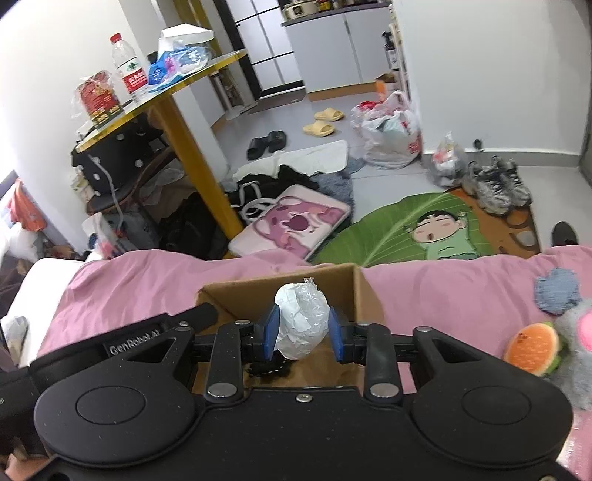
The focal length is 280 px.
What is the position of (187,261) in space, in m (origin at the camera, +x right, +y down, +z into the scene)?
(-0.183, 0.026, 0.409)

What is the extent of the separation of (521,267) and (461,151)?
0.869 meters

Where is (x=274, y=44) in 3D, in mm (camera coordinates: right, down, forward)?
(-287, -1946, 2152)

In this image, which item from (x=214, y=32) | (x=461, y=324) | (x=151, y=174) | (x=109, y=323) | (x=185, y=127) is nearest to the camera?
(x=461, y=324)

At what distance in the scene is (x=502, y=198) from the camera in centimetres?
77.7

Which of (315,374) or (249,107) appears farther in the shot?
(249,107)

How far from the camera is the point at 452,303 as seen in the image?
24.9cm

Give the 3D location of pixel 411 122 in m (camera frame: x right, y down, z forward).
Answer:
(0.457, -0.518, 1.024)

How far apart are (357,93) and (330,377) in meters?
2.245

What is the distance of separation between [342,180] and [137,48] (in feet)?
3.916

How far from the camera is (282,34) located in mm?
2059

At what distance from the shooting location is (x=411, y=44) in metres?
0.780

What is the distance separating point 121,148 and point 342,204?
0.939m

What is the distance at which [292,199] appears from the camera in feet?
3.419

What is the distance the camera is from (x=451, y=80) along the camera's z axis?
82.7 cm

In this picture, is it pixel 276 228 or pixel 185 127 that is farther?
pixel 276 228

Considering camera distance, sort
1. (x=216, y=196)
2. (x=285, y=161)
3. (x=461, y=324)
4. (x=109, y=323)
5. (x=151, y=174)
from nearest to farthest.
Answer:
(x=461, y=324), (x=109, y=323), (x=216, y=196), (x=151, y=174), (x=285, y=161)

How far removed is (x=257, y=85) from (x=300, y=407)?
3.040 metres

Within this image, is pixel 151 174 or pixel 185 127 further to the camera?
pixel 151 174

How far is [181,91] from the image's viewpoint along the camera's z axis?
47.36 inches

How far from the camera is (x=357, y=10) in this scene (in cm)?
145.3

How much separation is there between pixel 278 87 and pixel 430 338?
295.5 centimetres

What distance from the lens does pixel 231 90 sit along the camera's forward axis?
8.009ft
